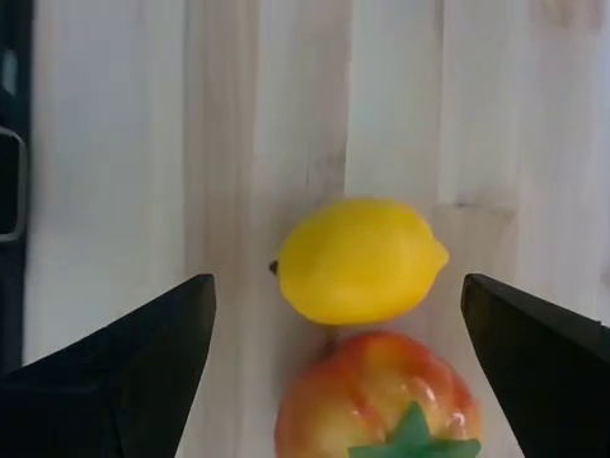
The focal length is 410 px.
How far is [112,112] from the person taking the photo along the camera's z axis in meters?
0.185

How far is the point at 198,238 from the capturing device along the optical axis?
19.1 cm

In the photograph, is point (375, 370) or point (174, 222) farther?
point (174, 222)

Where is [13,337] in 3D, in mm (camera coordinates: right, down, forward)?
(-129, 48, 183)

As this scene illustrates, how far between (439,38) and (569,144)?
0.284 feet

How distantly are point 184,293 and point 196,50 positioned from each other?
0.138 metres

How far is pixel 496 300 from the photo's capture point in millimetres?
99

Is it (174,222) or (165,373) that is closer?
(165,373)

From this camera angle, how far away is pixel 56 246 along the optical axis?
184mm

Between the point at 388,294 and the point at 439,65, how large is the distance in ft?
0.393

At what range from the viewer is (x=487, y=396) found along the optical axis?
207mm

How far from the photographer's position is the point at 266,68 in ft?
0.628

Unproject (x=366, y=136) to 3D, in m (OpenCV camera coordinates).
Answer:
(0.030, -0.044, 0.197)

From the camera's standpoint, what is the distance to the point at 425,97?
20.0 centimetres

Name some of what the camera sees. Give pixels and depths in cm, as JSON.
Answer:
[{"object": "tomato", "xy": [380, 396], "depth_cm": 14.3}, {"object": "lemon", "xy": [359, 261], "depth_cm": 15.1}]

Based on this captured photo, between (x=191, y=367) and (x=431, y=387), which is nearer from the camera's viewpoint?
(x=191, y=367)

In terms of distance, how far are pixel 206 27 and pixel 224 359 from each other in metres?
0.153

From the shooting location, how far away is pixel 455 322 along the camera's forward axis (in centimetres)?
20.4
